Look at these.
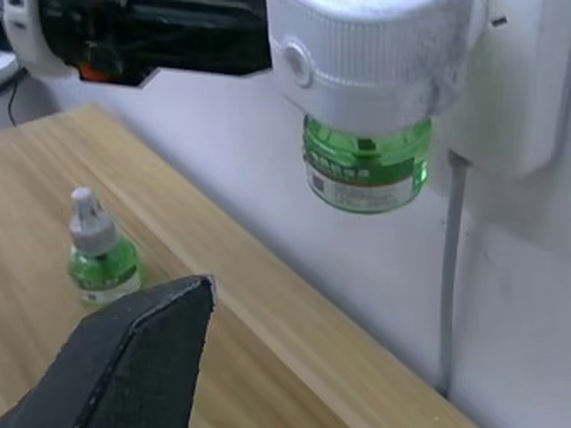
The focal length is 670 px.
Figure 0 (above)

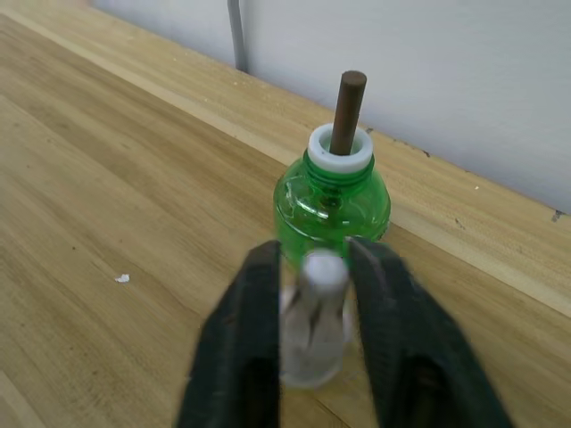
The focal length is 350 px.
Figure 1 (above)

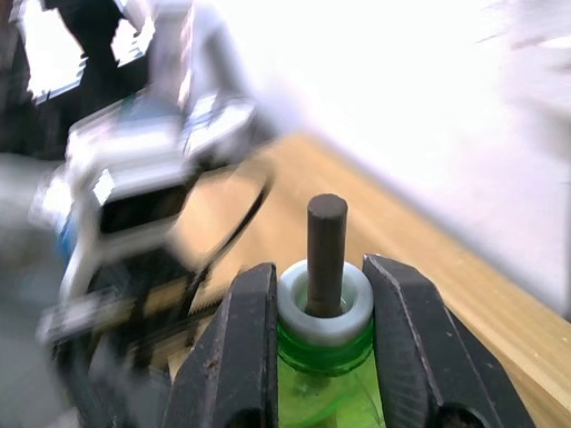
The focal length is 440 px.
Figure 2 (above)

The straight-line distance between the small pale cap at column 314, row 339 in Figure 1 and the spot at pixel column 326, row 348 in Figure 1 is 0.5cm.
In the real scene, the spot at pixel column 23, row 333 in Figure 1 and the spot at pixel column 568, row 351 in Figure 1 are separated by 19.3cm, point to point.
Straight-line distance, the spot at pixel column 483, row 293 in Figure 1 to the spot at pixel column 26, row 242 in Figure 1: 18.8cm.
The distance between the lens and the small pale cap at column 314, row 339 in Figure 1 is 9.8cm.
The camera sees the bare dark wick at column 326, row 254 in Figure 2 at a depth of 8.0cm.
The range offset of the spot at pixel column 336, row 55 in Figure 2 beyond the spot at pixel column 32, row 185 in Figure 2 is 27.9cm.
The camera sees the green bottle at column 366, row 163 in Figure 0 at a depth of 21.0cm.
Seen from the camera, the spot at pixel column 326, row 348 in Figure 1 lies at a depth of 10.0cm.
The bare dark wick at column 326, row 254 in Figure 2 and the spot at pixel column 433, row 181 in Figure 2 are 44.5cm apart.
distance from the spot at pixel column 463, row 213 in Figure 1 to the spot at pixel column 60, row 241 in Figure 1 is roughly 17.9cm
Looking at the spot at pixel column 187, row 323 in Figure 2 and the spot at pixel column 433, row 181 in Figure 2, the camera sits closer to the spot at pixel column 187, row 323 in Figure 2.
